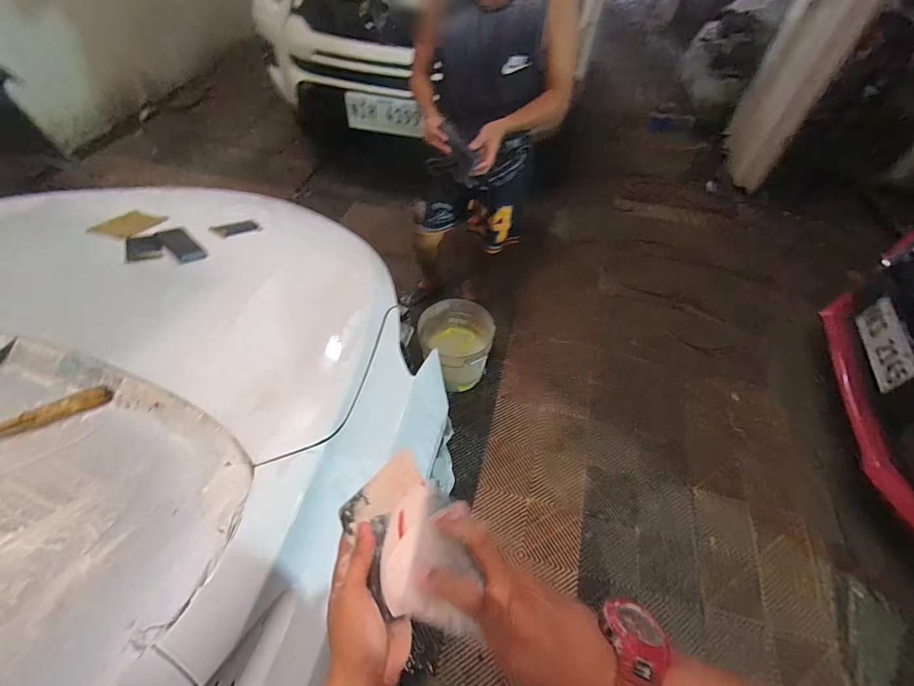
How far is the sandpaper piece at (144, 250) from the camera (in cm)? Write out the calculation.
Opposite edges: (125, 251), (163, 245)
True size ≈ 9.1 cm
Size in pixels = √((163 − 125)² + (251 − 245)²) = 38 px
Focal length ≈ 400 px
Distance = focal length × true size ÷ size in pixels = 400 × 9.1 ÷ 38 = 95.8 cm
